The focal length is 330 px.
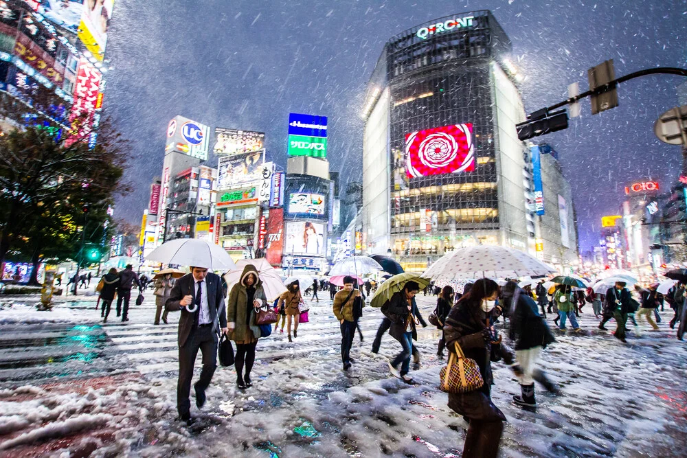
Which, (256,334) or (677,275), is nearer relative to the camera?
(256,334)

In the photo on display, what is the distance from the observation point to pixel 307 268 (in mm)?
62969

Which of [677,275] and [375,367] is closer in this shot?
[375,367]

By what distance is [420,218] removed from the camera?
62125 mm

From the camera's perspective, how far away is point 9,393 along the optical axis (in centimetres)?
418

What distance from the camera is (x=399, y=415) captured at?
3.91m

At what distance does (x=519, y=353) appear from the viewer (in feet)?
15.1

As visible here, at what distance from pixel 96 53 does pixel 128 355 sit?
4319cm

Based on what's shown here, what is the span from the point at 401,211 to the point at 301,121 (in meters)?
32.2

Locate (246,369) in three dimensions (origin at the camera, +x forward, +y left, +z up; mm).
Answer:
(4871, 1437, -2086)

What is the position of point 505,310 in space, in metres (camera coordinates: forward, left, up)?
(7.04, -3.48, -1.74)

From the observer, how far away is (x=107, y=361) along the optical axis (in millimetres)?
5992

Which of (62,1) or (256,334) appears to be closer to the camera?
(256,334)

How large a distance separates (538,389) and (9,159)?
18.2 m

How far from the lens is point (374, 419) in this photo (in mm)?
3764

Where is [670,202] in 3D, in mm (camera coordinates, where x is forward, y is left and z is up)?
(76188, -76058, 6238)

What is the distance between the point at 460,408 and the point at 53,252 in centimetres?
3421

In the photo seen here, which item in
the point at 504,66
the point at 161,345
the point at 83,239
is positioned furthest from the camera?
the point at 504,66

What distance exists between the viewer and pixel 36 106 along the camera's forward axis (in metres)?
13.8

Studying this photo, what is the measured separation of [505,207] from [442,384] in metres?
65.4

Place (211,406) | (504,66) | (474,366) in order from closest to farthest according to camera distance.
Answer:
1. (474,366)
2. (211,406)
3. (504,66)

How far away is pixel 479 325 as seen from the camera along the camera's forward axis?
8.96ft

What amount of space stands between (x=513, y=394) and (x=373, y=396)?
2137mm
